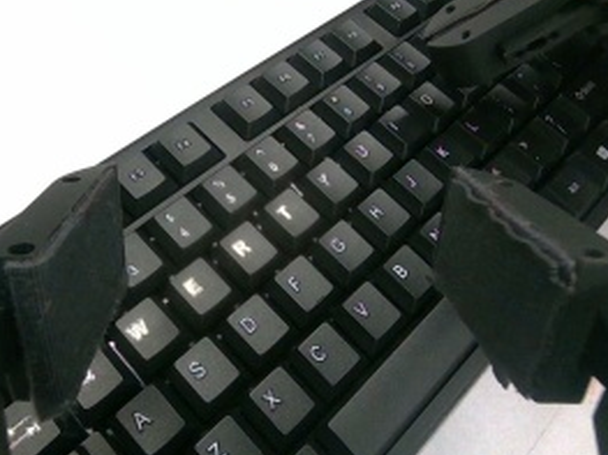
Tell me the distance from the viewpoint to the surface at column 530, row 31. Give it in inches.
About 6.6in from the camera.

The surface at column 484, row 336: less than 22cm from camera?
yes

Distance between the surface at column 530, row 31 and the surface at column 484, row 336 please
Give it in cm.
About 11.3cm, straight-line.

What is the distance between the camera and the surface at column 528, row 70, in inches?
Roughly 8.4in.

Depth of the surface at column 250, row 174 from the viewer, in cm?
16.6cm or so.

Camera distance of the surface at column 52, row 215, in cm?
About 8.3cm from the camera.

